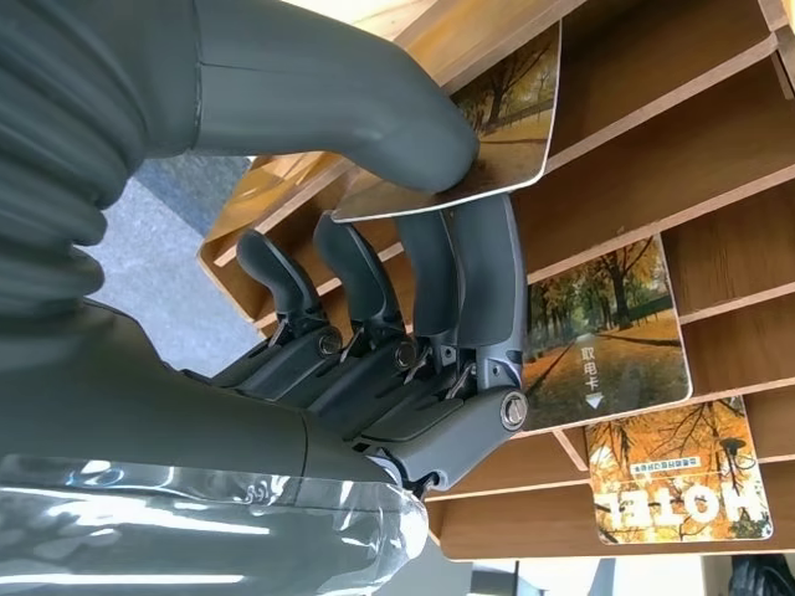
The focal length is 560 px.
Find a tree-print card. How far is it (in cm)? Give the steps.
Pixel: (676, 481)
Opposite edges: (594, 496), (758, 466)
Apparent span = sqrt((758 - 594)^2 + (496 - 466)^2) = 167 px
Actual span ≈ 4.9 cm
Distance = focal length * actual span / apparent span = 560 * 4.9 / 167 = 16.4 cm
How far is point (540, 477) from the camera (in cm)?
19.6
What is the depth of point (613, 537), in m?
0.17
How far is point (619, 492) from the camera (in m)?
0.17
